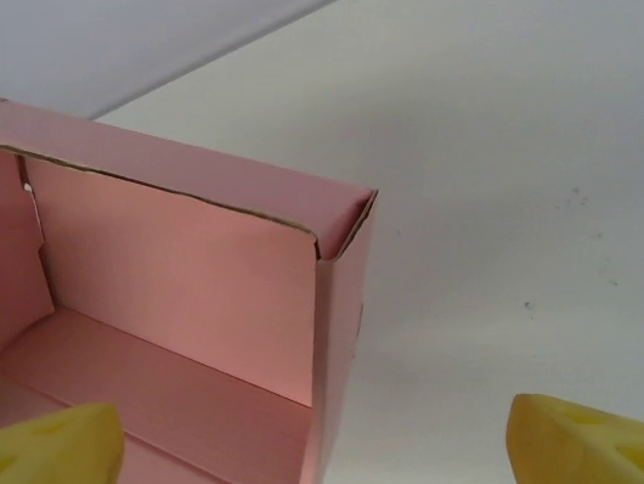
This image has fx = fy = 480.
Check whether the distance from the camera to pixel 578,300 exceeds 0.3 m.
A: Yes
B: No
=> B
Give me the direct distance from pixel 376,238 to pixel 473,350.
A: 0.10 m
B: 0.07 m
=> A
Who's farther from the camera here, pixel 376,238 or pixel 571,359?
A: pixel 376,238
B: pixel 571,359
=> A
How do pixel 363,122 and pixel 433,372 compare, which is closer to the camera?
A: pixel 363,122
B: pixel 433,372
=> B
